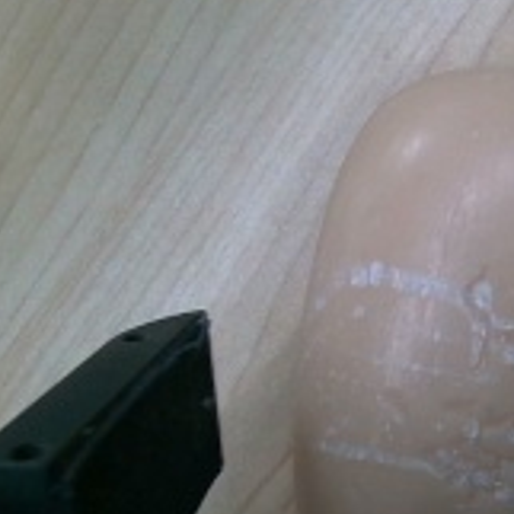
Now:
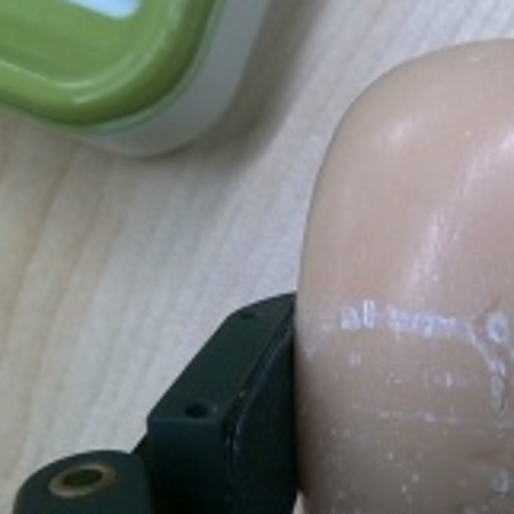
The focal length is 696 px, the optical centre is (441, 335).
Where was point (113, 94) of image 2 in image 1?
out of view
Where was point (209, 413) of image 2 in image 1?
on the gripper
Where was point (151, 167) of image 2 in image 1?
out of view
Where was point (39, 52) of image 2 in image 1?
out of view
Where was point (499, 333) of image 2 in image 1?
moved
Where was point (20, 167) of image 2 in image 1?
out of view
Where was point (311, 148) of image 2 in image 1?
out of view
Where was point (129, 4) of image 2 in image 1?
out of view
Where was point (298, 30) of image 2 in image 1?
out of view
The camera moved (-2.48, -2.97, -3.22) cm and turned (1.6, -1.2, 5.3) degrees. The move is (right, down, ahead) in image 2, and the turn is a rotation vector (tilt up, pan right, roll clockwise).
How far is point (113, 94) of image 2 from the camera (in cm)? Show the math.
Match in image 1: out of view, so can't triangulate
Estimated depth ≈ 11.8 cm
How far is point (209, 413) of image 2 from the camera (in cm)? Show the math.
Match in image 1: it moves with the camera, so can't triangulate
Estimated depth ≈ 6.9 cm
